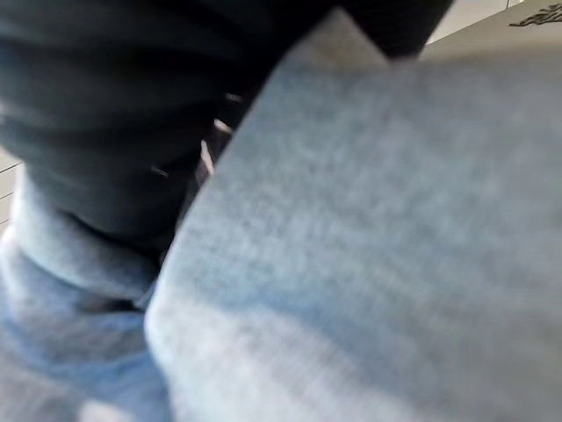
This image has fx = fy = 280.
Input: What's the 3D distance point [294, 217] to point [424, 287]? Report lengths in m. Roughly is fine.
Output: 0.03
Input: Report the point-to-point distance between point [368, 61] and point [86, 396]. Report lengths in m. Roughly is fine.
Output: 0.12
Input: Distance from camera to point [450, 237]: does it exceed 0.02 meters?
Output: yep
